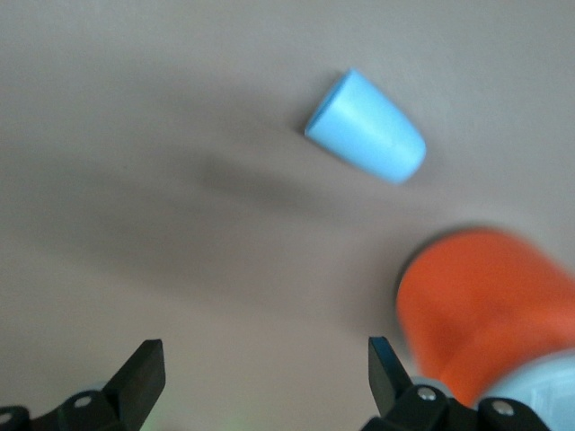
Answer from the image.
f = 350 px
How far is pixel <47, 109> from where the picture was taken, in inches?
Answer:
16.2 in.
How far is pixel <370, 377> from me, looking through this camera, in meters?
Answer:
0.149 m.
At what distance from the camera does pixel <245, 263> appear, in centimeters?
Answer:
44.5 cm.
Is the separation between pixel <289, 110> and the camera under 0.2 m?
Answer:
No.
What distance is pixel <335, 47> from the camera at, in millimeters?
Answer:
348 mm.
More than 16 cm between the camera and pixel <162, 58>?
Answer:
Yes.
